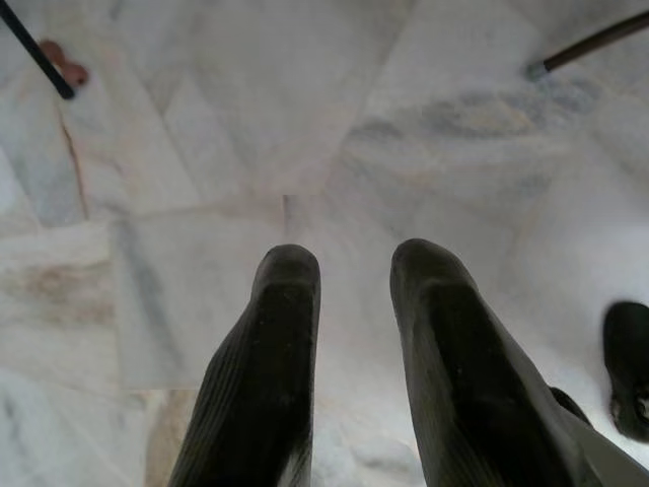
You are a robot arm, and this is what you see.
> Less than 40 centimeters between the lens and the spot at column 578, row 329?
no
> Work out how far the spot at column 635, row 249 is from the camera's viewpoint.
58 centimeters, roughly.
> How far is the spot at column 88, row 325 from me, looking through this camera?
Roughly 75 centimeters.
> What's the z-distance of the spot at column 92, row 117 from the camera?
I'd say 78 centimeters.
